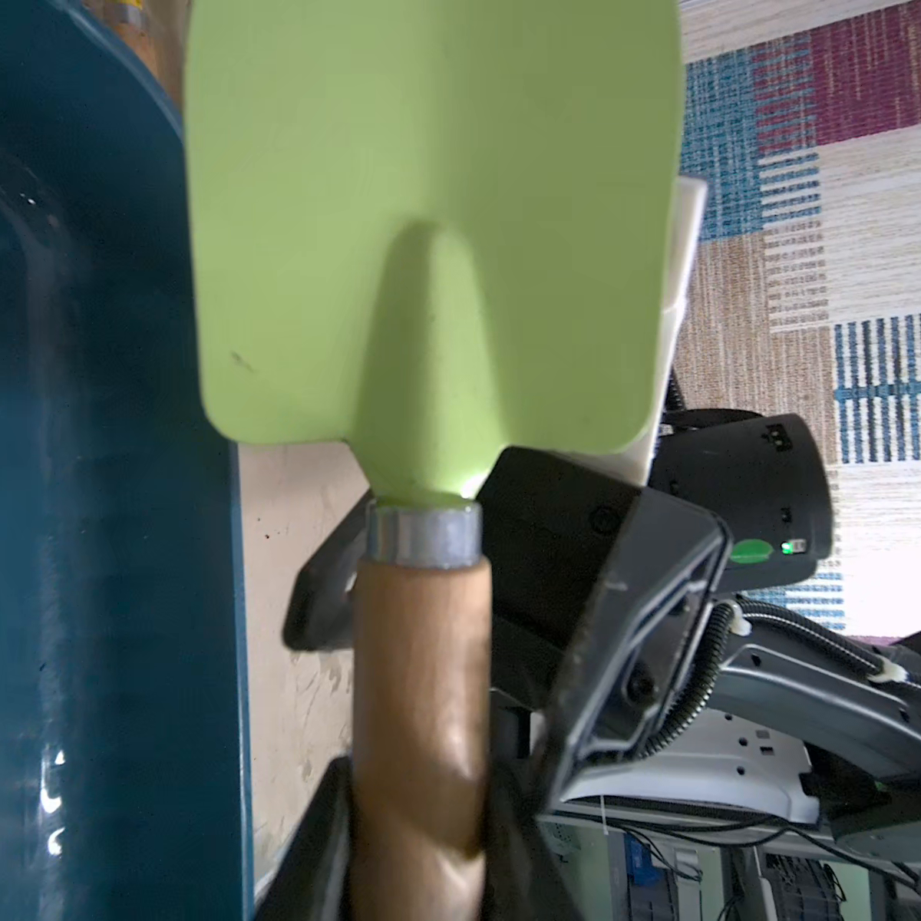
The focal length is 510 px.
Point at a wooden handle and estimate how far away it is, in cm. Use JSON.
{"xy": [420, 628], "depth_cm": 7.3}
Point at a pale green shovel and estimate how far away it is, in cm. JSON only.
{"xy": [436, 151], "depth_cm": 6.5}
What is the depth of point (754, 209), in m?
0.597
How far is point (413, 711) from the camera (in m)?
0.073
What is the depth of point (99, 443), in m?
0.204
